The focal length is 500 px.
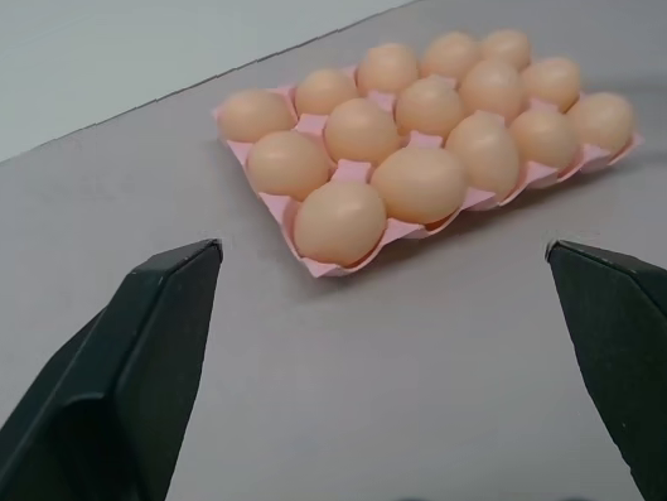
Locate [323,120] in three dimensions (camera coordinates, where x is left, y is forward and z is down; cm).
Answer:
(0.5, 27.4, -7.2)

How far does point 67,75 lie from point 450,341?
1.033ft

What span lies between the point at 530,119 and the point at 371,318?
0.139m

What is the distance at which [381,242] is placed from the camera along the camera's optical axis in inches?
9.14

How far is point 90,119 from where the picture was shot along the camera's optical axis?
31.2 centimetres

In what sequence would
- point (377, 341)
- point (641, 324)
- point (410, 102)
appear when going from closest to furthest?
point (641, 324), point (377, 341), point (410, 102)

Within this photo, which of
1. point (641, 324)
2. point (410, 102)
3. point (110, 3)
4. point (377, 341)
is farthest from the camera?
point (110, 3)

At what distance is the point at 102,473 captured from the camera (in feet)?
0.209

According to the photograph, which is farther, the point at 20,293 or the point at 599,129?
the point at 599,129

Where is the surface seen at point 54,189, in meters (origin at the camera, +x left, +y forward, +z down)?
(0.153, 0.271, -0.033)

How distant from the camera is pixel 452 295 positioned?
23.9 centimetres

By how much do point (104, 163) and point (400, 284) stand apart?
7.24 inches

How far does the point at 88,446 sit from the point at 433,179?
196 mm

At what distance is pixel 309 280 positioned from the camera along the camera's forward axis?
242 mm

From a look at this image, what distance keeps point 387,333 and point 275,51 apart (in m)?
0.255

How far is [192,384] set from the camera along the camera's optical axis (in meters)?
0.085

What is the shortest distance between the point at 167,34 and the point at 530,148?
291 mm

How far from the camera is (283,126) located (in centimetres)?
27.0

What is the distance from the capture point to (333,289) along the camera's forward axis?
239 millimetres

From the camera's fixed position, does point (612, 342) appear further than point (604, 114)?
No

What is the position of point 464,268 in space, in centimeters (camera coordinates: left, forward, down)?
(-6.6, 25.2, 0.9)

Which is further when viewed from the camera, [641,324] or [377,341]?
[377,341]

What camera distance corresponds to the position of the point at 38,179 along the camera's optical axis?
0.904 feet
